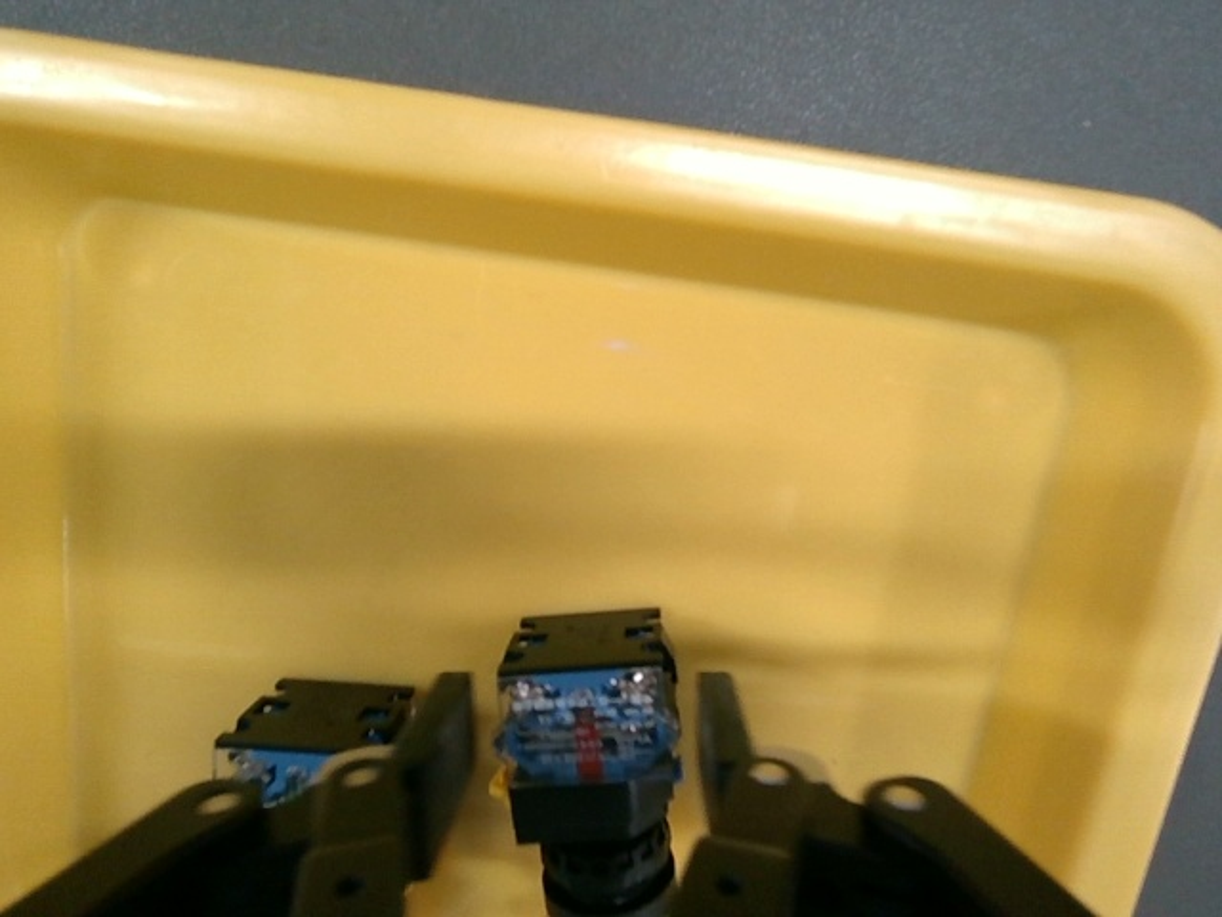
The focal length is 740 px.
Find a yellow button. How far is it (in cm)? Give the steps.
Pixel: (583, 736)
Edges: (502, 770), (681, 760)
Apparent size = √((681 − 502)² + (770 − 760)²) = 179 px
True size ≈ 3.4 cm
Depth = focal length × true size / apparent size = 740 × 3.4 / 179 = 14.1 cm
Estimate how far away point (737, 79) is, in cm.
14.8
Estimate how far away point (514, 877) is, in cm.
18.6
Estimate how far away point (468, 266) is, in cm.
15.6
